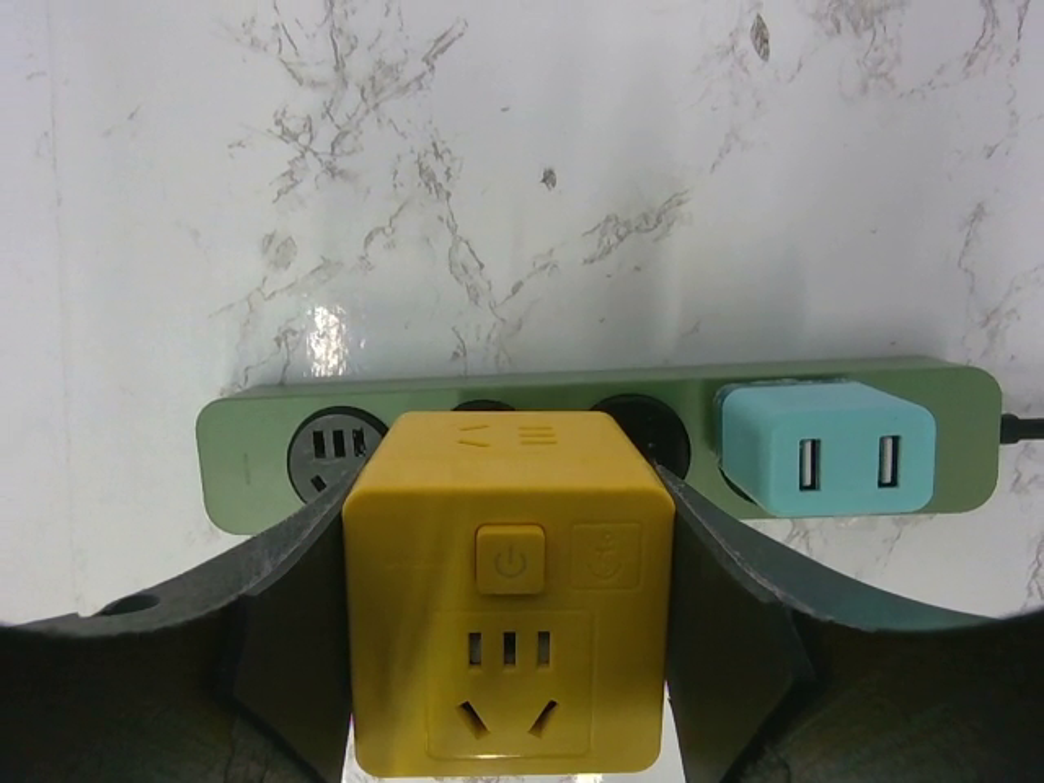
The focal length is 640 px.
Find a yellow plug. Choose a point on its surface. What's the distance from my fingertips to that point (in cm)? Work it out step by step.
Where the fingertips would meet: at (510, 482), depth ≈ 14.9 cm
Yellow plug: at (509, 534), depth ≈ 10.6 cm
Forward = object depth - fingertip depth = 10.6 - 14.9 = -4.3 cm
Right of the fingertips ≈ 0.0 cm
Down from the fingertips ≈ 0.3 cm
Distance = sqrt(forward^2 + right^2 + down^2) = sqrt((-4.3)^2 + 0.0^2 + 0.3^2) = 4.3 cm
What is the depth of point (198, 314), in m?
0.23
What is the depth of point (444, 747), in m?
0.11
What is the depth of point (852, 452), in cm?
14.5
